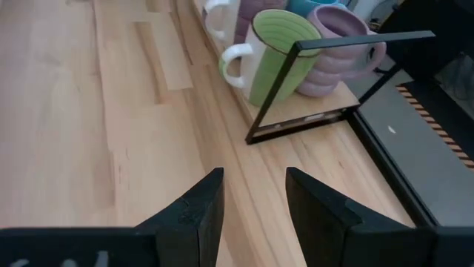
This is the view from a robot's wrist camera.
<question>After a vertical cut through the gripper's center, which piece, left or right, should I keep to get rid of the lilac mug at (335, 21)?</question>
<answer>Left</answer>
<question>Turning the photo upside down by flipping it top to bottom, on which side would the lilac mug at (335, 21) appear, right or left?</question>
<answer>Right</answer>
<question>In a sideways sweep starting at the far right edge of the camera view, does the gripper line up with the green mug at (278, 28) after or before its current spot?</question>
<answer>Before</answer>
